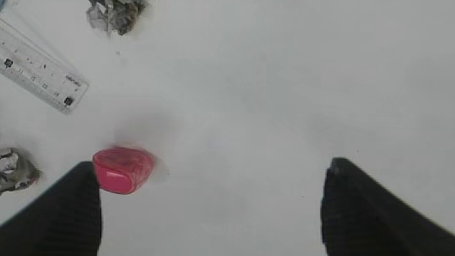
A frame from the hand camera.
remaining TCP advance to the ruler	7.6 inches
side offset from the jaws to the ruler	Left by 5.7 inches
